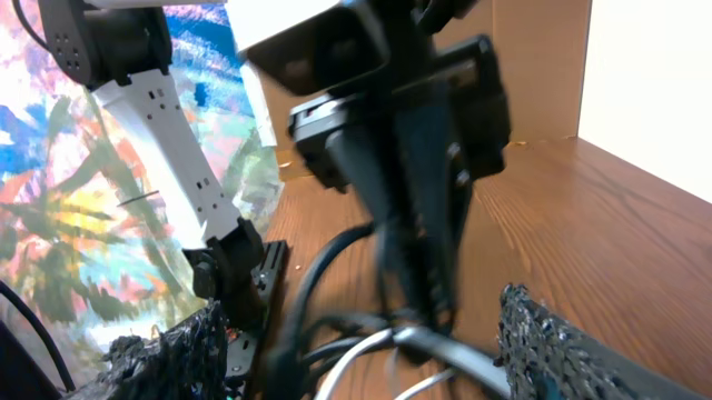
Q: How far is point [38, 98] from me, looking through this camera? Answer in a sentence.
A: The z-distance from the camera to point [38, 98] is 988 mm.
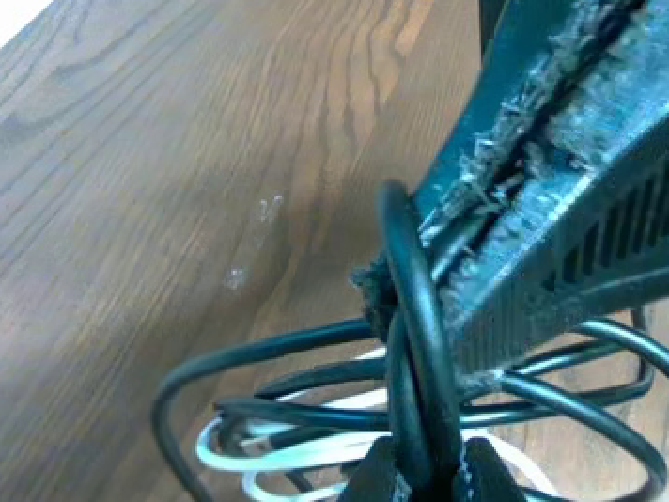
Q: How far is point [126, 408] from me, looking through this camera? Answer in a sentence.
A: The z-distance from the camera to point [126, 408] is 383 mm.
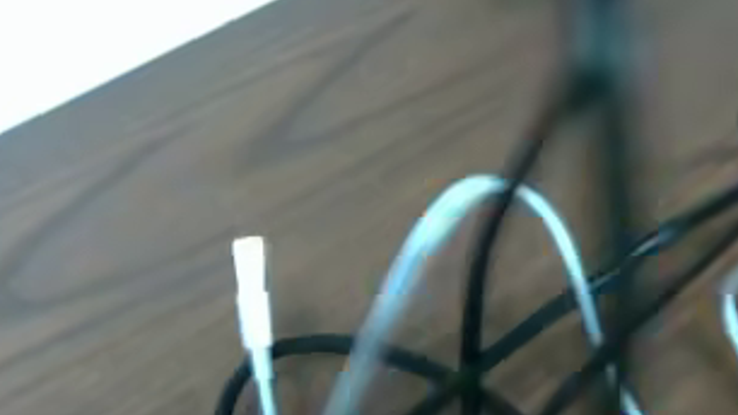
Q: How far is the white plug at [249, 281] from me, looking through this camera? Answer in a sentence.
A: The z-distance from the camera to the white plug at [249, 281] is 262 mm.
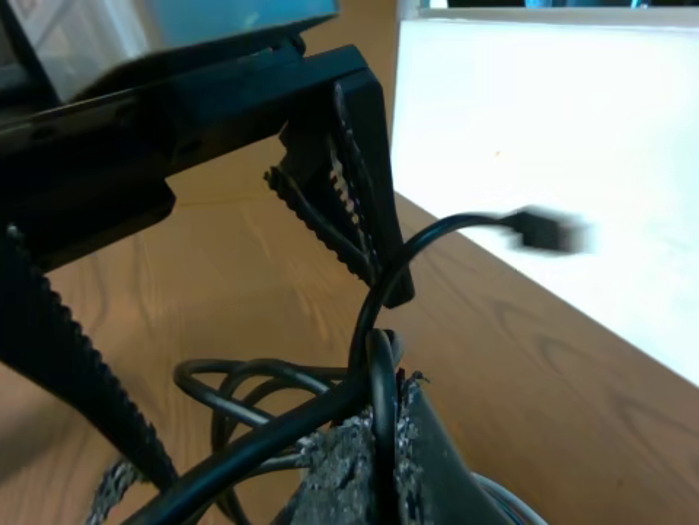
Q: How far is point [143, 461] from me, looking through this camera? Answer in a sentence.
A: The z-distance from the camera to point [143, 461] is 119 mm.
